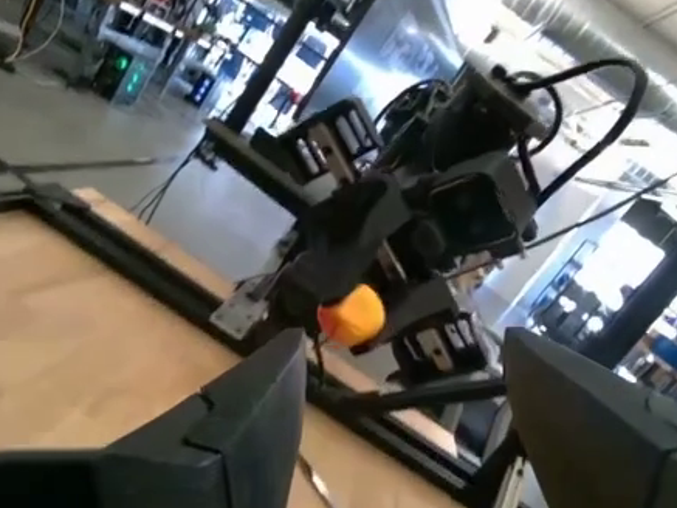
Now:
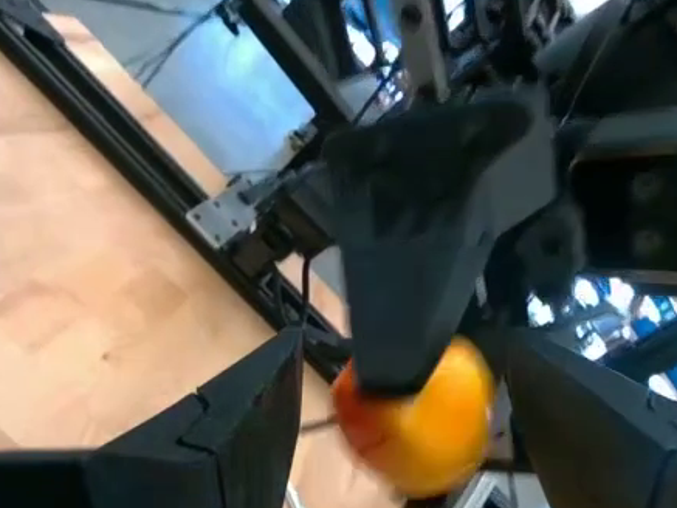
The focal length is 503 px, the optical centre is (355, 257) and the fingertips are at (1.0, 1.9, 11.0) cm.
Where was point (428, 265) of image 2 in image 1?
[345, 258]
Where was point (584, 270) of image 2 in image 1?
[448, 249]
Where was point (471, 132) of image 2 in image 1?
[365, 196]
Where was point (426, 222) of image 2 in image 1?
[348, 242]
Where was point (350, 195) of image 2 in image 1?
[319, 238]
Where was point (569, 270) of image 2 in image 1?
[438, 251]
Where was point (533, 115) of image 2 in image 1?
[387, 183]
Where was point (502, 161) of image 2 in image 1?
[377, 207]
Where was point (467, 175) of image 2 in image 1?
[363, 218]
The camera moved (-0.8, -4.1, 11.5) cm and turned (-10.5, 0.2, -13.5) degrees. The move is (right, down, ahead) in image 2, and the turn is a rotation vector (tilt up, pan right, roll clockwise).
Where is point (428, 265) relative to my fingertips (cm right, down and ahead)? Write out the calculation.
In image 1: (345, 258)
Lens distortion: small
Without the rotation = (345, 258) rotated by (10.5, -0.2, 13.5) degrees = (354, 163)
Shift in y = 163 - 265 = -102 px
Pixels from centre = 163 - 257 = -94 px
Depth = (focal length × move down - pixels from centre × move ahead) / shift = (503 × (-4.1) - (-94) × 11.5) / (-102) = (-2062.3 - (-1081)) / (-102) = -981.3 / (-102) = 9.6 cm
Right of the camera = (x - centre x) × depth / focal length = (428 - 355) × 9.6 / 503 = 1.4 cm
Down from the camera = (y - centre y) × depth / focal length = (265 - 257) × 9.6 / 503 = 0.2 cm
Offset = (right, down, depth) - fingertips = (1.4, 0.2, 9.6) - (1.0, 1.9, 11.0) = (0.4, -1.7, -1.4) cm
Between the fingers? no
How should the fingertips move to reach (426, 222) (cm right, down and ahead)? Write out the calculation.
In image 1: (348, 242)
Lens distortion: small
Without the rotation = (348, 242) rotated by (10.5, -0.2, 13.5) degrees = (361, 148)
Shift in y = 148 - 222 = -74 px
Pixels from centre = 148 - 257 = -109 px
Depth = (focal length × move down - pixels from centre × move ahead) / shift = (503 × (-4.1) - (-109) × 11.5) / (-74) = (-2062.3 - (-1253.5)) / (-74) = -808.8 / (-74) = 10.9 cm
Right of the camera = (x - centre x) × depth / focal length = (426 - 355) × 10.9 / 503 = 1.5 cm
Down from the camera = (y - centre y) × depth / focal length = (222 - 257) × 10.9 / 503 = -0.8 cm
Offset = (right, down, depth) - fingertips = (1.5, -0.8, 10.9) - (1.0, 1.9, 11.0) = (0.5, -2.7, -0.1) cm
Between the fingers? no
